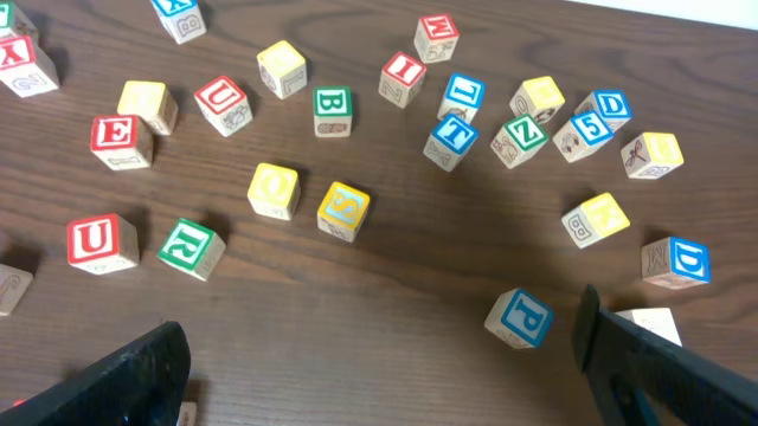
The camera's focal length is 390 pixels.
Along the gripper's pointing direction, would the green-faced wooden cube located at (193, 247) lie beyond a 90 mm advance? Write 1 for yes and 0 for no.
1

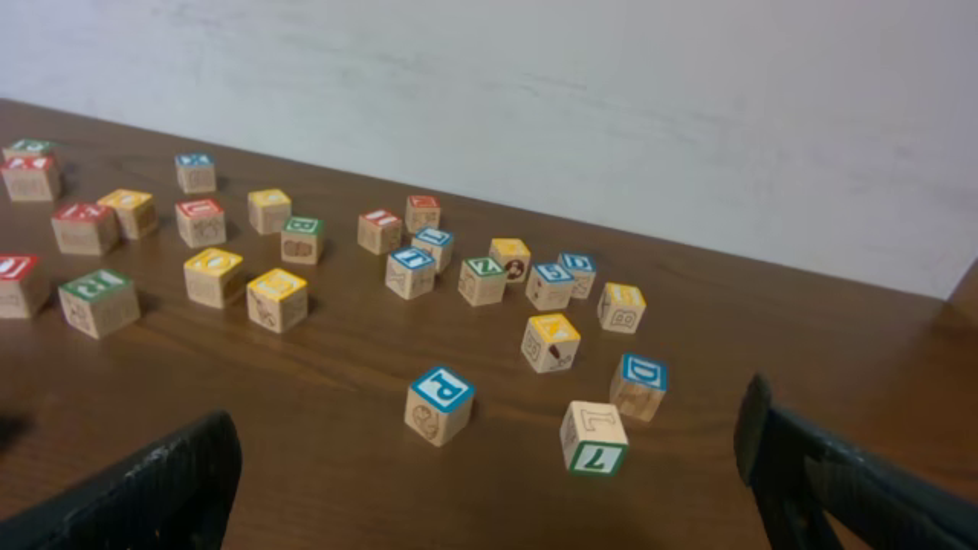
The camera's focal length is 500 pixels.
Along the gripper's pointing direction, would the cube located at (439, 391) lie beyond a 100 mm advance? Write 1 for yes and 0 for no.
1

